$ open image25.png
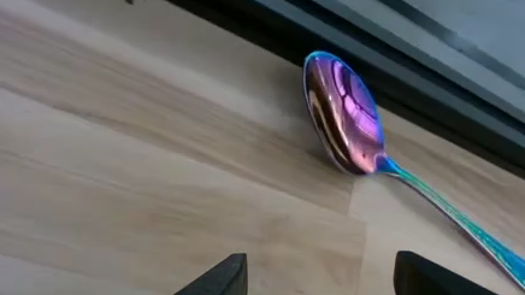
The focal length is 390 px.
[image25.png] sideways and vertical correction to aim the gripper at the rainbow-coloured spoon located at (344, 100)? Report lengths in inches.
Right: 0.4 in, up: 1.6 in

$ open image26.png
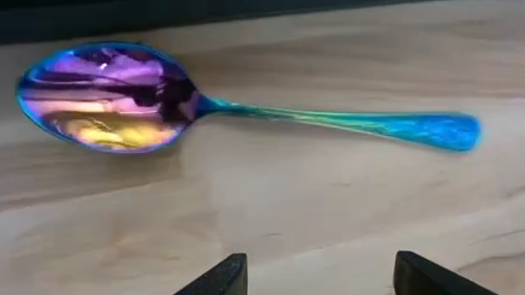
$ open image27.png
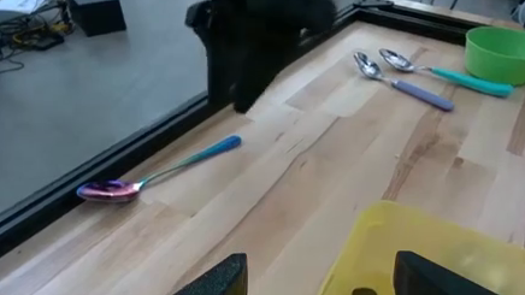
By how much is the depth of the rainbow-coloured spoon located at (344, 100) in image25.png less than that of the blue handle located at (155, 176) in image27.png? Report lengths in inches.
9.9 in

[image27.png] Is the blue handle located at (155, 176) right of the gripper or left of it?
Left

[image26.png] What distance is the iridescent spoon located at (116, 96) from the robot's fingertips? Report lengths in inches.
3.2 in

